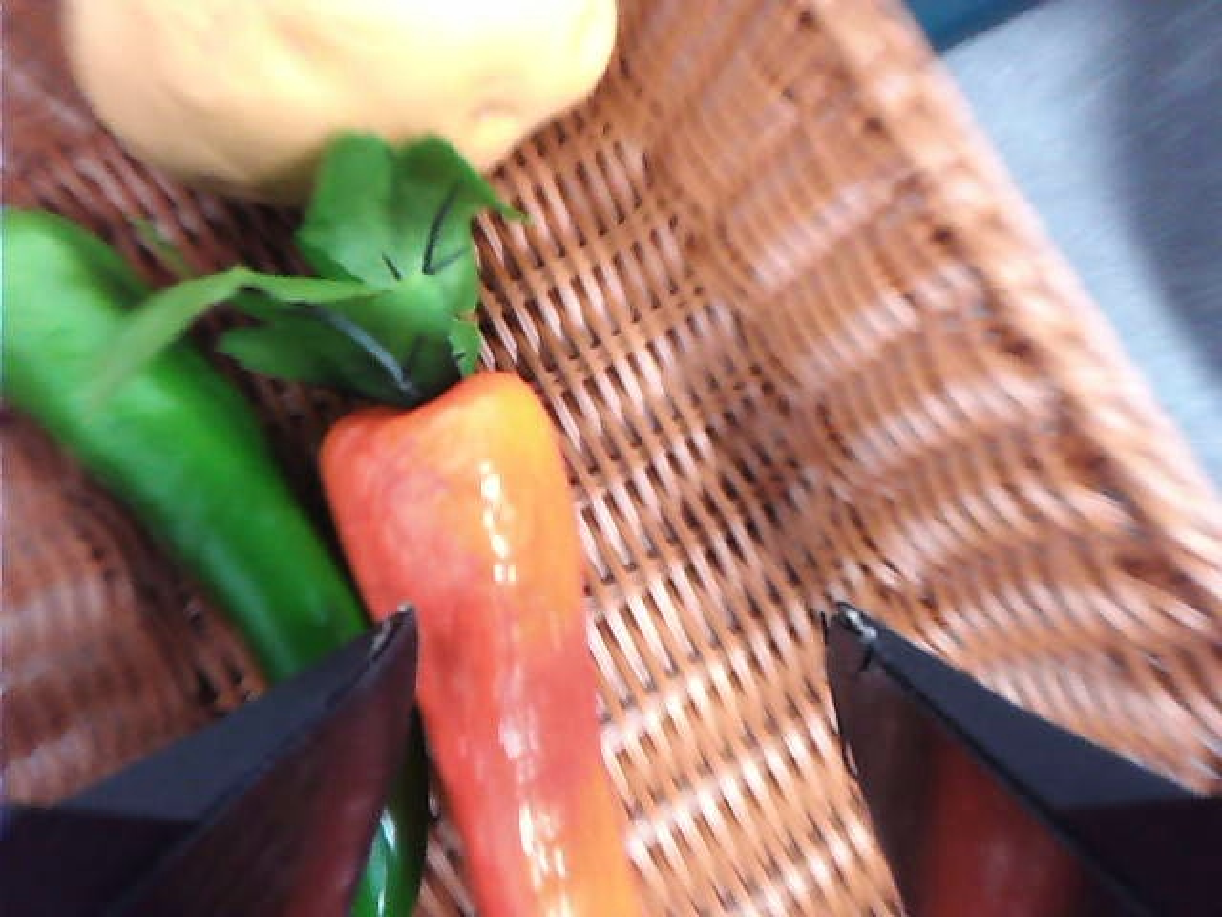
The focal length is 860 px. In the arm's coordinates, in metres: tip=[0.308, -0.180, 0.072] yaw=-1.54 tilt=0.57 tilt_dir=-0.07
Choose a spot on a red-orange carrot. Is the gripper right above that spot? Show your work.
Red-orange carrot: at (480, 633)
Where the gripper would land: (611, 636)
Offset right in the picture ≈ -0.023 m
Offset up in the picture ≈ 0.001 m
Picture right, in the arm's axes = (cos(yaw), sin(yaw)) = (cos(-1.54), sin(-1.54)) = (0.031, -1.000)
Picture up, in the arm's axes = (-sin(yaw), cos(yaw)) = (1.000, 0.031)
Move = offset right × picture right + offset up × picture up = -0.023 × (0.031, -1.000) + 0.001 × (1.000, 0.031) = (0.000, 0.023) m
Goal = tip + move = (0.308, -0.180) + (0.000, 0.023) = (0.308, -0.157) m
Distance to move = √(0.000² + 0.023²) = 0.023 m
Lined up (within 0.02 m)? 0.023 ≥ 0.02, so no
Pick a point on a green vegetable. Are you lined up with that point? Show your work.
Green vegetable: at (170, 459)
Where the gripper would land: (611, 636)
Offset right in the picture ≈ -0.077 m
Offset up in the picture ≈ 0.030 m
Picture right, in the arm's axes = (cos(yaw), sin(yaw)) = (cos(-1.54), sin(-1.54)) = (0.031, -1.000)
Picture up, in the arm's axes = (-sin(yaw), cos(yaw)) = (1.000, 0.031)
Move = offset right × picture right + offset up × picture up = -0.077 × (0.031, -1.000) + 0.030 × (1.000, 0.031) = (0.028, 0.078) m
Goal = tip + move = (0.308, -0.180) + (0.028, 0.078) = (0.336, -0.102) m
Distance to move = √(0.028² + 0.078²) = 0.083 m
Lined up (within 0.02 m)? 0.083 ≥ 0.02, so no
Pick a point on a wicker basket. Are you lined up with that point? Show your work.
Wicker basket: at (800, 383)
Where the gripper would land: (611, 636)
Offset right in the picture ≈ 0.041 m
Offset up in the picture ≈ 0.054 m
Picture right, in the arm's axes = (cos(yaw), sin(yaw)) = (cos(-1.54), sin(-1.54)) = (0.031, -1.000)
Picture up, in the arm's axes = (-sin(yaw), cos(yaw)) = (1.000, 0.031)
Move = offset right × picture right + offset up × picture up = 0.041 × (0.031, -1.000) + 0.054 × (1.000, 0.031) = (0.055, -0.039) m
Goal = tip + move = (0.308, -0.180) + (0.055, -0.039) = (0.363, -0.219) m
Distance to move = √(0.055² + (-0.039)²) = 0.067 m
Lined up (within 0.02 m)? 0.067 ≥ 0.02, so no
